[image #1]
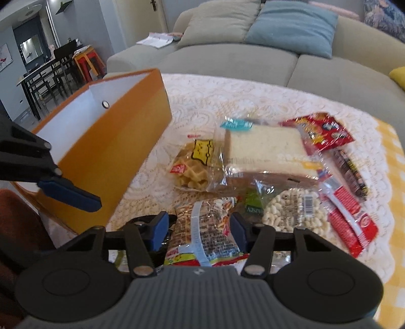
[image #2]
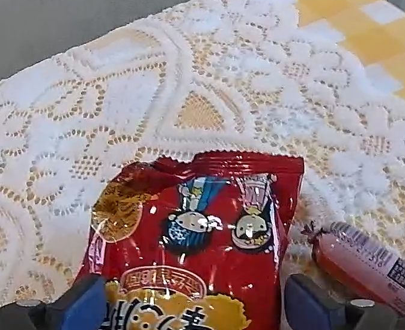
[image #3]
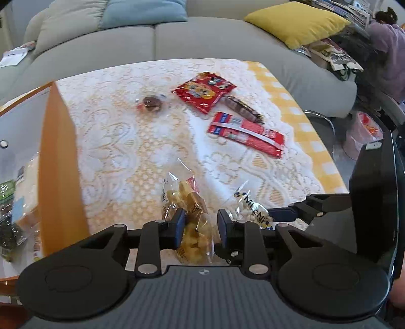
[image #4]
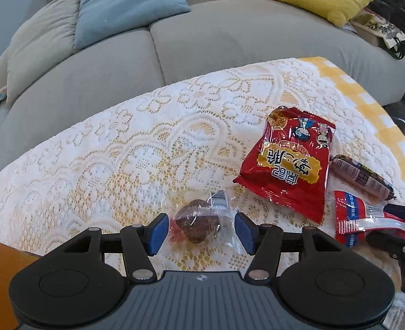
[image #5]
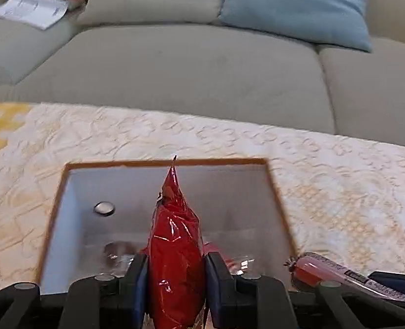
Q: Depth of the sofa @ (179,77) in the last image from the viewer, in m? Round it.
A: Around 0.74 m
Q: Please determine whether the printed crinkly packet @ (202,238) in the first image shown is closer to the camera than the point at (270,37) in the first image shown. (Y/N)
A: Y
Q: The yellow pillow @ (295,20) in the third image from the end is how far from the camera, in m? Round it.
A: Around 0.58 m
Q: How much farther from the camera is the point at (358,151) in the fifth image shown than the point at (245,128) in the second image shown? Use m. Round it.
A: 0.35 m
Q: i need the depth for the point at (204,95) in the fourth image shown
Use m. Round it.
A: Around 0.27 m
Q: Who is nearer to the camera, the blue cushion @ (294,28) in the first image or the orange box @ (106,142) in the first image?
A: The orange box
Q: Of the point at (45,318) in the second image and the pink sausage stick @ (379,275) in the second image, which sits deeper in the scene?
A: The pink sausage stick @ (379,275) in the second image
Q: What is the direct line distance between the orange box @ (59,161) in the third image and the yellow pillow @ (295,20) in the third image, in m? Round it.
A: Around 1.00 m
